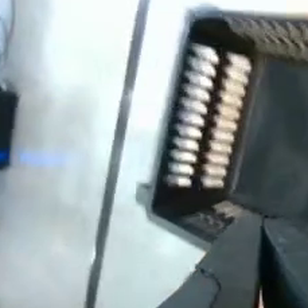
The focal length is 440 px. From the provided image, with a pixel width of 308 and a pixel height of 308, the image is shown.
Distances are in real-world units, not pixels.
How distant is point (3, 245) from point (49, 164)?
0.66 metres

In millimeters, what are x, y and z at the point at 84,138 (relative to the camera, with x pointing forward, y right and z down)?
(2015, -300, -71)

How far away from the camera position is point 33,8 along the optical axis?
2380mm

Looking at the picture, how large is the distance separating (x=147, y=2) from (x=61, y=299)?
1395mm

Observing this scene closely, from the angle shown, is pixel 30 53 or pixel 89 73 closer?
pixel 89 73

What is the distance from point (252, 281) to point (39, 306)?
2.40m

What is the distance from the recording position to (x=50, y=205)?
2.21 metres

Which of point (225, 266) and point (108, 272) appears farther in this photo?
point (108, 272)

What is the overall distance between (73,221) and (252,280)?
2.05m

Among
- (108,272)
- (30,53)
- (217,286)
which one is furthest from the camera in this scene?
(30,53)

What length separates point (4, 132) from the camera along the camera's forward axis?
2557 millimetres

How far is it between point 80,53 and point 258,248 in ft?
6.73

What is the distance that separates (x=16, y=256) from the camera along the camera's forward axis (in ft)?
8.06

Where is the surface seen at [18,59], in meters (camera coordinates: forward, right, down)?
(2.488, -0.713, -0.505)

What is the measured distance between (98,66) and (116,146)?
14.47 inches

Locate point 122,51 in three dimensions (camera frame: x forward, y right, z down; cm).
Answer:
(181.6, -11.7, -41.4)

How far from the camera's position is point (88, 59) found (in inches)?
78.72

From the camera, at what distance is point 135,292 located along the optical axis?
172.3 cm

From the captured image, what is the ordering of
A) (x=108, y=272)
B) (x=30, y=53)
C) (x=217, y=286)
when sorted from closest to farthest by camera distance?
(x=217, y=286) → (x=108, y=272) → (x=30, y=53)

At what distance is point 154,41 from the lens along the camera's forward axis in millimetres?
1670

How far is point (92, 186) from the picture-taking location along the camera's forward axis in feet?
6.41

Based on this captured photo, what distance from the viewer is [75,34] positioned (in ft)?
6.81

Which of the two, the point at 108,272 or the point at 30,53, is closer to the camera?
the point at 108,272
